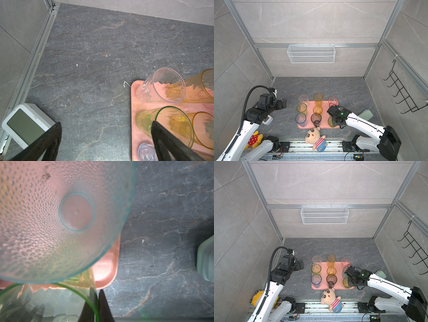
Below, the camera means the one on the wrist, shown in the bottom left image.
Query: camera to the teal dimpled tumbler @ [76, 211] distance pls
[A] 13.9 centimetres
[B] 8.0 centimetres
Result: [A]
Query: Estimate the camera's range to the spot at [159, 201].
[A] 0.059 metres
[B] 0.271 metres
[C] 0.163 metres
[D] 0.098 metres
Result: [C]
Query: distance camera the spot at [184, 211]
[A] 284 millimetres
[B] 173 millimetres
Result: [B]
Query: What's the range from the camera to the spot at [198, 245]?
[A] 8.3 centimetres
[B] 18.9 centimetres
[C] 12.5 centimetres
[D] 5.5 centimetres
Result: [B]
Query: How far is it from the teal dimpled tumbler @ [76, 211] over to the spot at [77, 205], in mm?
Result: 9 millimetres
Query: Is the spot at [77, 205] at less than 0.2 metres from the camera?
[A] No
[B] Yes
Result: [B]
